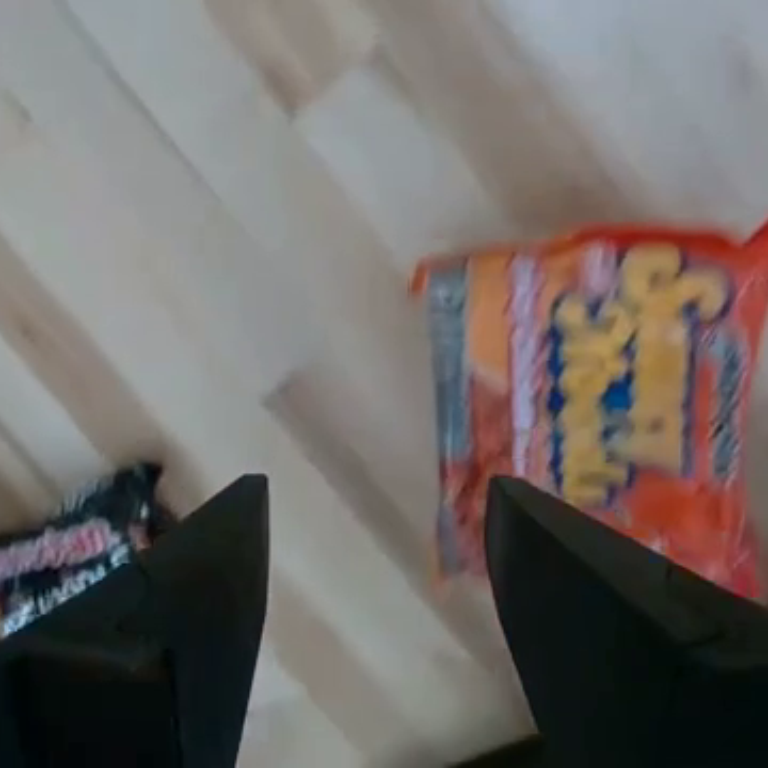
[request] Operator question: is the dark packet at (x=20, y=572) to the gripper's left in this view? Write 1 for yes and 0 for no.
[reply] 1
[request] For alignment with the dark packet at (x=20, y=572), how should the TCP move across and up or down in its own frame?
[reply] The gripper should go 15.7 cm to the left and 14.7 cm down.
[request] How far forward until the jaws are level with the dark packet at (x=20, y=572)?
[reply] 19.1 cm ahead.
